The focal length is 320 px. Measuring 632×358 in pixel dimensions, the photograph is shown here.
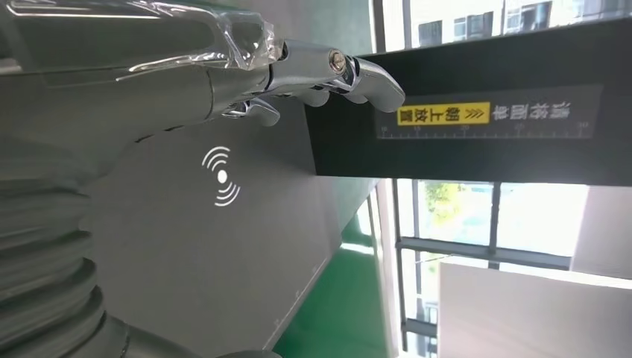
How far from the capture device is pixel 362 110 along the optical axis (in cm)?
37.9

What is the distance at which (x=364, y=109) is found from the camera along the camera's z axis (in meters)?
0.38
